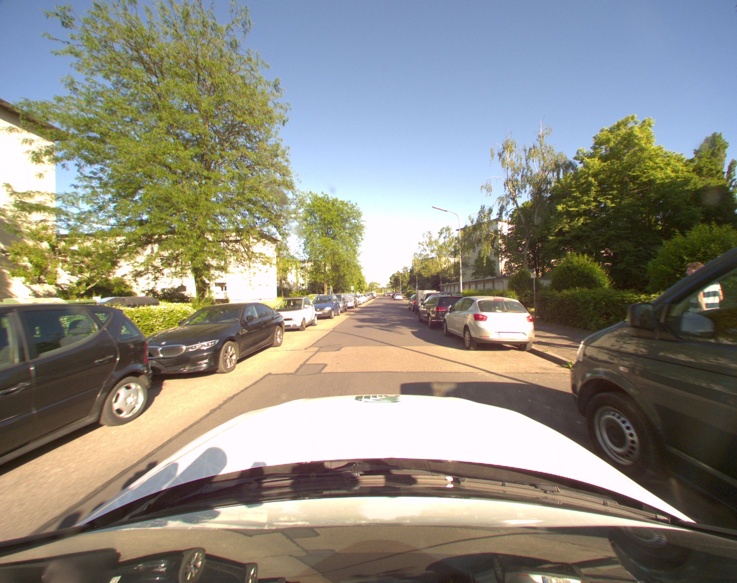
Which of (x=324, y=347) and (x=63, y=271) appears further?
(x=63, y=271)

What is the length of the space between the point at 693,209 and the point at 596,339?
35914 mm

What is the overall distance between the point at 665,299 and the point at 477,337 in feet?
16.7

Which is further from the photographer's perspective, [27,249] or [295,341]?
[27,249]

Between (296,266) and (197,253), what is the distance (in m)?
43.6

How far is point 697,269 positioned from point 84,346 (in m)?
5.61

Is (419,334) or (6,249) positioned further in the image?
(6,249)

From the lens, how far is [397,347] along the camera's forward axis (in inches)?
303

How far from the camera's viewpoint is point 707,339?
1.81 meters

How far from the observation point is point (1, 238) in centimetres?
1649

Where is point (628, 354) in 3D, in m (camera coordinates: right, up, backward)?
(2.05, -0.51, -2.21)

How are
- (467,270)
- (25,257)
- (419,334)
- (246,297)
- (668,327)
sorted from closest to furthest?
(668,327) < (419,334) < (25,257) < (246,297) < (467,270)

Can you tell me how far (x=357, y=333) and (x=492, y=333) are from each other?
5344mm

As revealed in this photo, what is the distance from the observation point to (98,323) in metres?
3.40

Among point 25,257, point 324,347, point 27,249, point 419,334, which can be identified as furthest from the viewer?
point 25,257

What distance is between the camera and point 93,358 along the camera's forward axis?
318 centimetres

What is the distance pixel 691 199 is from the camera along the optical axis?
92.2ft

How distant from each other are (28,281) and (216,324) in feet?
60.5

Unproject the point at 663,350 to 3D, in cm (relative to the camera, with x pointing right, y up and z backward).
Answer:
(213, -44, -203)

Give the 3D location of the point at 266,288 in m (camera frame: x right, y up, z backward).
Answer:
(-20.74, 0.20, -53.20)

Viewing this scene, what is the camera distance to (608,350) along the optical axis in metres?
2.43

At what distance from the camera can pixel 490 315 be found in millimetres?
6956

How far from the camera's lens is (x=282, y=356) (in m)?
7.11
